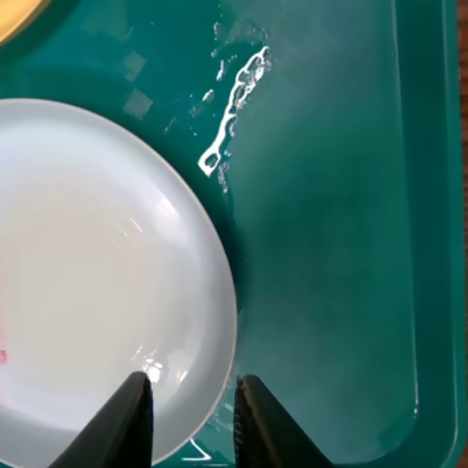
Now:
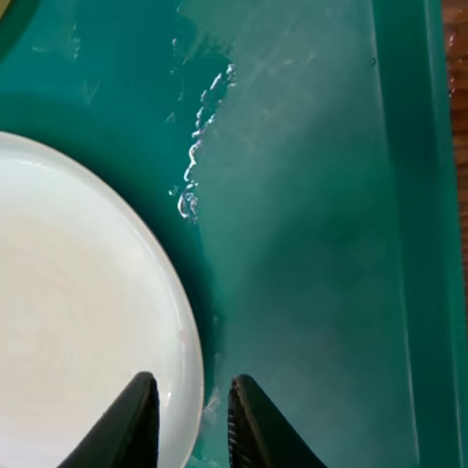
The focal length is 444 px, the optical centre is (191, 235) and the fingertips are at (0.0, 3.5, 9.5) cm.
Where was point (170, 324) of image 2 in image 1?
[203, 281]
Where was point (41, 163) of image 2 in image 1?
[87, 131]
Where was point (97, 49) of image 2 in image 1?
[144, 31]
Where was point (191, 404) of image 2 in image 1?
[220, 355]
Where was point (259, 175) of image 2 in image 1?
[288, 148]
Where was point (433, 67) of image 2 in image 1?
[446, 55]
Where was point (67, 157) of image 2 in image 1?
[115, 124]
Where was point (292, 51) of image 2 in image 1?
[322, 37]
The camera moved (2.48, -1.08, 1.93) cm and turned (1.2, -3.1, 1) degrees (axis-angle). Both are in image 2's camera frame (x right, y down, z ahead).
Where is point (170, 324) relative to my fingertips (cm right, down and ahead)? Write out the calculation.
Match in image 1: (203, 281)
Lens distortion: small
Corrected for the turn = (203, 281) rotated by (-1.2, 3.1, -1) degrees = (228, 290)
Shift in x = 228 - 170 = 58 px
Pixels from centre = 228 - 191 = 37 px
Depth = (focal length * move right - pixels from centre * move ahead) / shift = (444 * 2.48 - 37 * 1.93) / 58 = (1101.12 - 71.41) / 58 = 1029.71 / 58 = 17.8 cm
Right of the camera = (x - centre x) * depth / focal length = (170 - 191) * 17.8 / 444 = -0.8 cm
Down from the camera = (y - centre y) * depth / focal length = (324 - 235) * 17.8 / 444 = 3.6 cm
From the fingertips = (right, down, depth) - fingertips = (-0.8, 3.6, 17.8) - (0.0, 3.5, 9.5) = (-0.8, 0.1, 8.3) cm
Between the fingers? no
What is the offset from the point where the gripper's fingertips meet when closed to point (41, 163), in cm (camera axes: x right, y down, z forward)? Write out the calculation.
Match in image 1: (87, 131)
Lens distortion: small
Corrected for the turn = (87, 131) rotated by (-1.2, 3.1, -1) degrees = (111, 143)
Shift in x = 111 - 41 = 70 px
Pixels from centre = 111 - 191 = -80 px
Depth = (focal length * move right - pixels from centre * move ahead) / shift = (444 * 2.48 - (-80) * 1.93) / 70 = (1101.12 - (-154.4)) / 70 = 1255.52 / 70 = 17.9 cm
Right of the camera = (x - centre x) * depth / focal length = (41 - 191) * 17.9 / 444 = -6.0 cm
Down from the camera = (y - centre y) * depth / focal length = (163 - 235) * 17.9 / 444 = -2.9 cm
From the fingertips = (right, down, depth) - fingertips = (-6.0, -2.9, 17.9) - (0.0, 3.5, 9.5) = (-6.0, -6.4, 8.4) cm
Between the fingers? no
